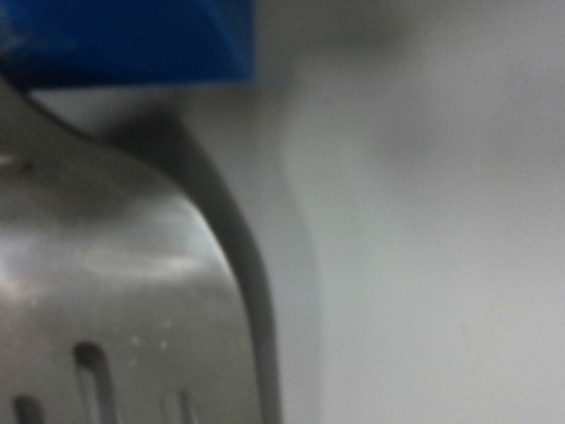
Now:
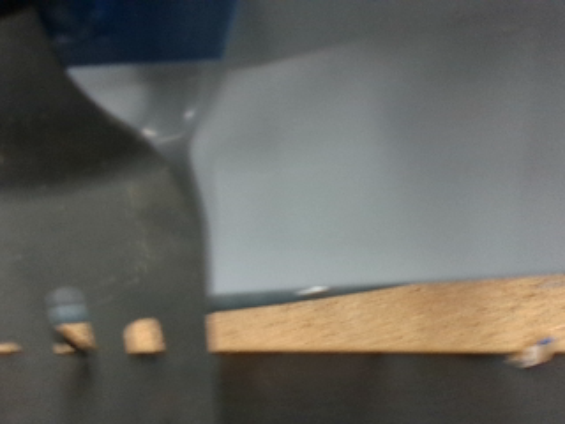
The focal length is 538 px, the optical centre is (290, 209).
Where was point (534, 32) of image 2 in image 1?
out of view
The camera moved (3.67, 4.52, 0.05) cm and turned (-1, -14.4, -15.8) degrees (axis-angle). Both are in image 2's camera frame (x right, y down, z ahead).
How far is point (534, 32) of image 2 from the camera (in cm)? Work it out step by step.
Match in image 1: out of view, so can't triangulate
Depth: about 6.6 cm
